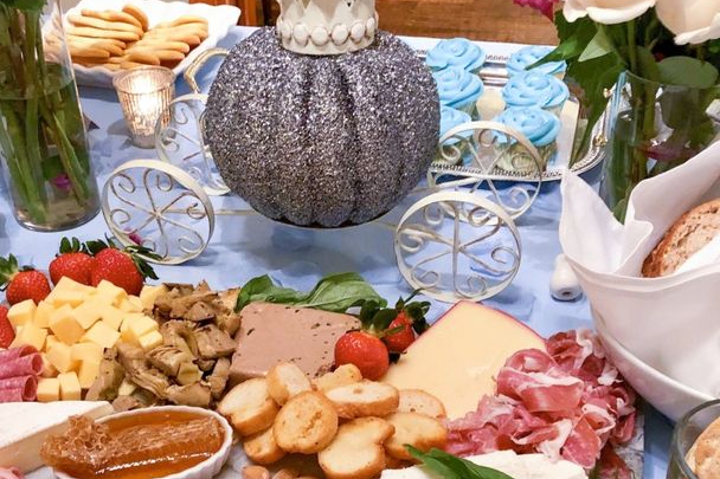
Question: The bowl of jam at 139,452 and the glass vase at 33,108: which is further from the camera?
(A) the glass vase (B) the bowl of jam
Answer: (A) the glass vase

